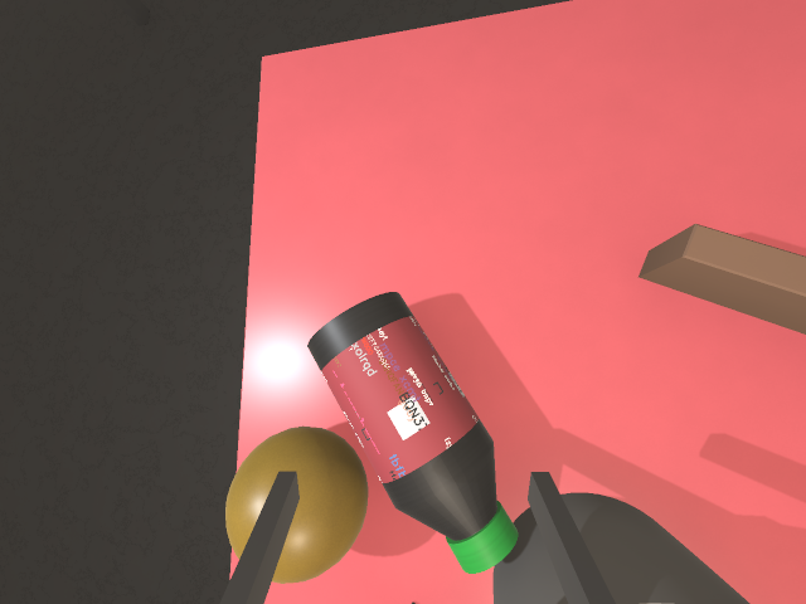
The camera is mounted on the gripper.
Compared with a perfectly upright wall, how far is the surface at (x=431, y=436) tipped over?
70°
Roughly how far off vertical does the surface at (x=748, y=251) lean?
90°
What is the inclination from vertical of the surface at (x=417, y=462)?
88°
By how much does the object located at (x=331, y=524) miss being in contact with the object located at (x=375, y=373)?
0.7 centimetres
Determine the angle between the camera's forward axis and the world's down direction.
14°
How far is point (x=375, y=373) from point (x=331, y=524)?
6.6 centimetres
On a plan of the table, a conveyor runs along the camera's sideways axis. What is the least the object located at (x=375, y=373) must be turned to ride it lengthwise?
58°
